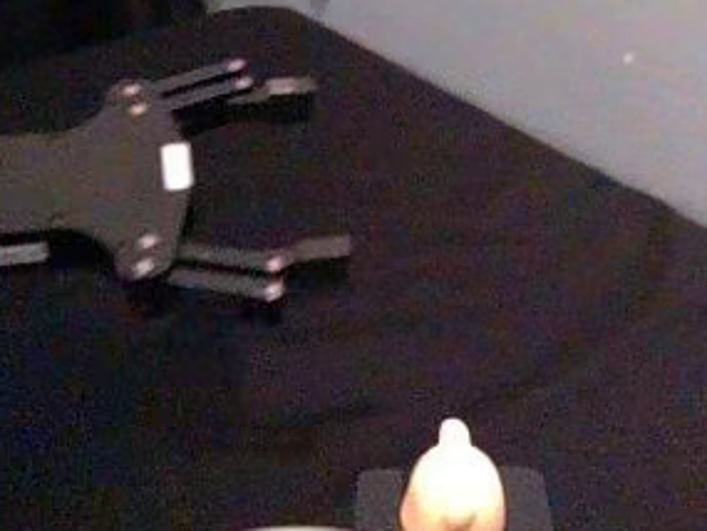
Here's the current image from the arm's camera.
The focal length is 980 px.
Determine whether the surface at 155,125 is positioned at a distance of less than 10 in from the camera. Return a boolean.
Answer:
False
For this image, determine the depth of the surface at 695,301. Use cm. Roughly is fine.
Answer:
46
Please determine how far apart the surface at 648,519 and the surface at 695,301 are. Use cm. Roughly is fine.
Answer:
14
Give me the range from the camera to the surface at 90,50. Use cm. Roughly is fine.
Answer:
79
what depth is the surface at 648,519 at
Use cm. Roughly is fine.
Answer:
37
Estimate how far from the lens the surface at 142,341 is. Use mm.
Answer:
480
